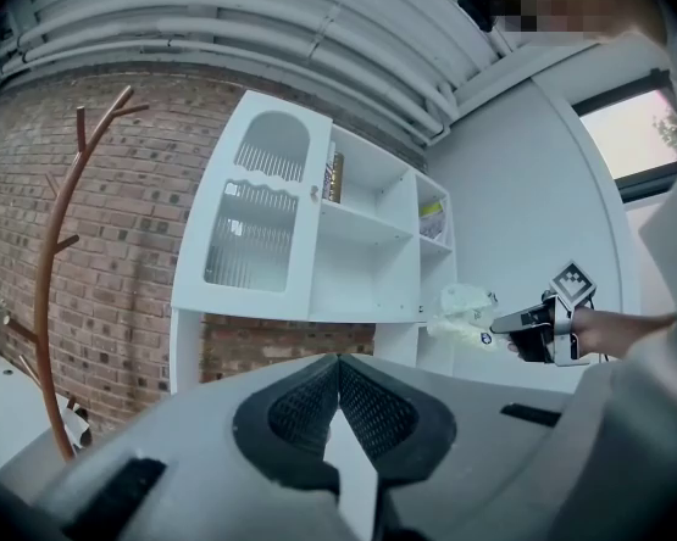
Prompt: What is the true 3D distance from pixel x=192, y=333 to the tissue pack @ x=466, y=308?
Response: approx. 25.3 inches

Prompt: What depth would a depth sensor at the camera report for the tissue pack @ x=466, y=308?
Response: approx. 11.7 inches

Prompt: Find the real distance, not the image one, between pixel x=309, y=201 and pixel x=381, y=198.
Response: approx. 21.6 inches

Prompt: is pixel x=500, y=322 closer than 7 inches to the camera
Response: nope

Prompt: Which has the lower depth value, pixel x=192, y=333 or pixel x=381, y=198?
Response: pixel x=192, y=333

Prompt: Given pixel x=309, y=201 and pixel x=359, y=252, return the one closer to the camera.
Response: pixel x=309, y=201

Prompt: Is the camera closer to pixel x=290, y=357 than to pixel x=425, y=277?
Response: yep

